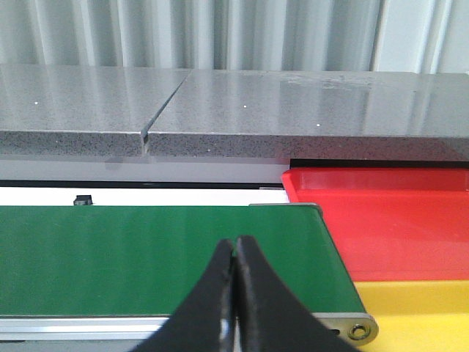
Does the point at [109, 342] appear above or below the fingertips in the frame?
The point at [109, 342] appears below the fingertips in the frame.
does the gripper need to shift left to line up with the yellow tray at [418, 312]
no
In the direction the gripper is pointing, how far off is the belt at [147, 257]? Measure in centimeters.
Estimated 15.6 cm.
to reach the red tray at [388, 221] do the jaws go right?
yes
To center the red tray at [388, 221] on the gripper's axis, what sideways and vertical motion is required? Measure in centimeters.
It's 20.6 cm to the right and 16.3 cm down in the gripper's frame.
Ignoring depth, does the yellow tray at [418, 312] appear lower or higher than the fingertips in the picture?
In the picture, the yellow tray at [418, 312] appears lower than the fingertips.
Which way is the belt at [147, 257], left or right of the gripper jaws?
Left for the belt at [147, 257].
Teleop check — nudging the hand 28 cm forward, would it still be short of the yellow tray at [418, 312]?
no
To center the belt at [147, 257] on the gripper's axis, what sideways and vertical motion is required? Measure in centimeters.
To line the gripper up with the belt at [147, 257] in its own frame, it should move 7.2 cm to the left and 10.2 cm down.
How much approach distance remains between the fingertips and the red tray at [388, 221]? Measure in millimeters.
324 mm ahead.
